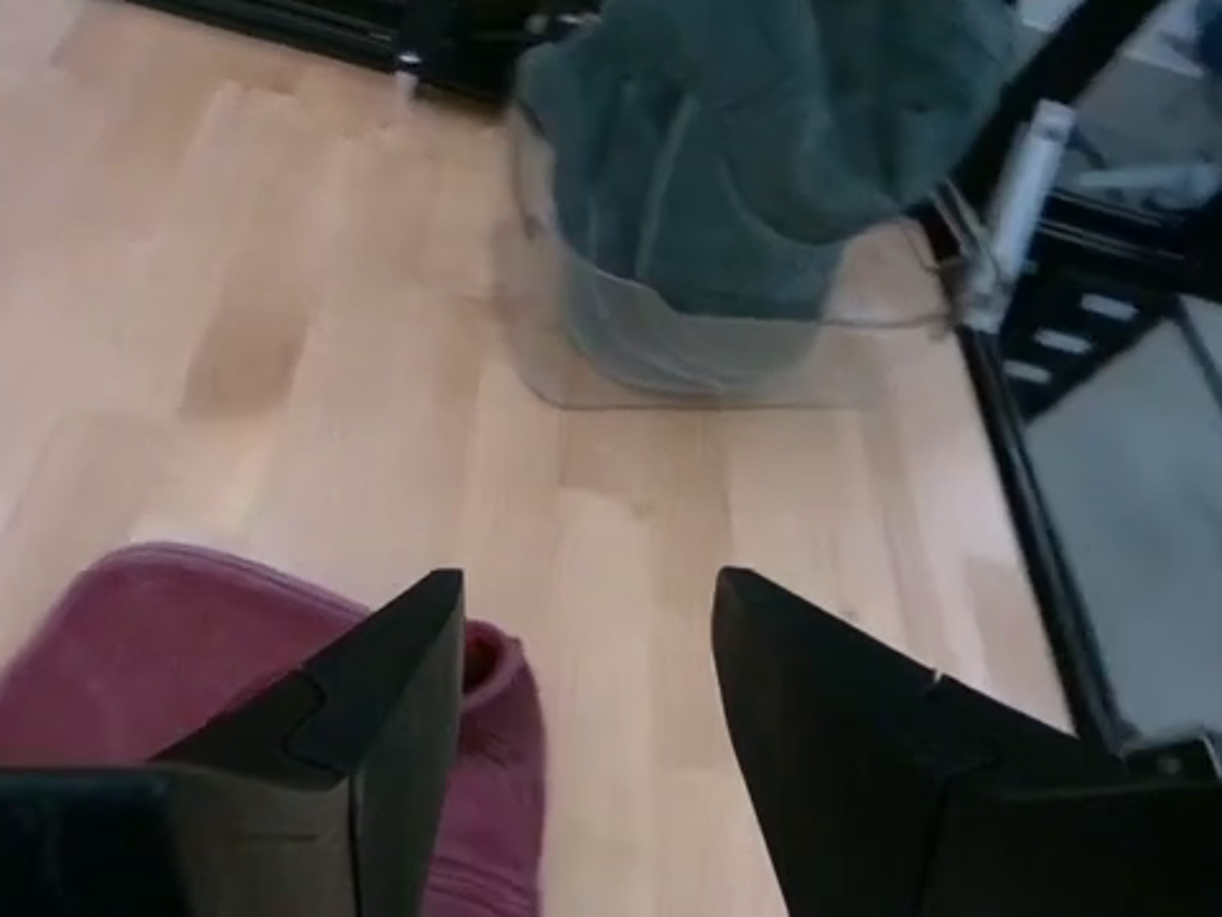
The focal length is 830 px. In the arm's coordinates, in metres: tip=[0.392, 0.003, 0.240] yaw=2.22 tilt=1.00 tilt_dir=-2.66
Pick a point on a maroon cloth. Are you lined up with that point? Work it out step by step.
Maroon cloth: pixel (182, 625)
Going straight down, the gripper lands at: (381, 904)
Error right in the picture ≈ -0.087 m
Error up in the picture ≈ 0.085 m
Picture right, in the arm's axes = (cos(yaw), sin(yaw)) = (cos(2.22), sin(2.22)) = (-0.605, 0.797)
Picture up, in the arm's axes = (-sin(yaw), cos(yaw)) = (-0.797, -0.605)
Move = error right × picture right + error up × picture up = -0.087 × (-0.605, 0.797) + 0.085 × (-0.797, -0.605) = (-0.015, -0.121) m
New position = tip + move = (0.392, 0.003) + (-0.015, -0.121) = (0.377, -0.118) m
Distance to move = √((-0.015)² + (-0.121)²) = 0.122 m
Lined up (within 0.02 m)? 0.122 ≥ 0.02, so no
